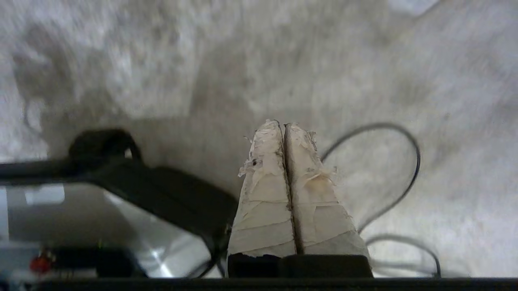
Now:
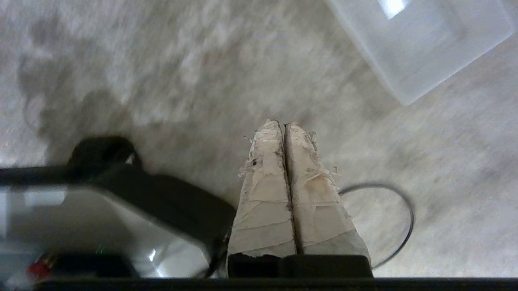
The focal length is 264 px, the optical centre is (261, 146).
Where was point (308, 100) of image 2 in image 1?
[305, 25]
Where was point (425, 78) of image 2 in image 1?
out of view
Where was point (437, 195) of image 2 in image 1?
[447, 133]
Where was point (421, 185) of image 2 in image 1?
[429, 122]
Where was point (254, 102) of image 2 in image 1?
[246, 29]
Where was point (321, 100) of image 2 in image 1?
[320, 24]
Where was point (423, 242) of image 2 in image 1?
[430, 188]
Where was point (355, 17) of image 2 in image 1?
out of view
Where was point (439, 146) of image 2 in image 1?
[450, 76]
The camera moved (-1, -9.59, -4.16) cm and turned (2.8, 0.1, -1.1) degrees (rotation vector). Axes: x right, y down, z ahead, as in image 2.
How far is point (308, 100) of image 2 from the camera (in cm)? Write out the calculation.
In image 1: (305, 25)
Lens distortion: small
Without the rotation = (305, 25) rotated by (-2.8, -0.1, 1.1) degrees = (306, 41)
Disparity in y = 41 − 100 = -59 px
Pixels from centre = 41 − 146 = -105 px
Depth = (focal length × move down − pixels from centre × move ahead) / disparity = (264 × (-9.59) − (-105) × (-4.16)) / (-59) = (-2531.76 − 436.8) / (-59) = -2968.56 / (-59) = 50.3 cm
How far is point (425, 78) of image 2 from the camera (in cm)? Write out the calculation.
In image 1: out of view, so can't triangulate
Depth by eye ≈ 46.9 cm
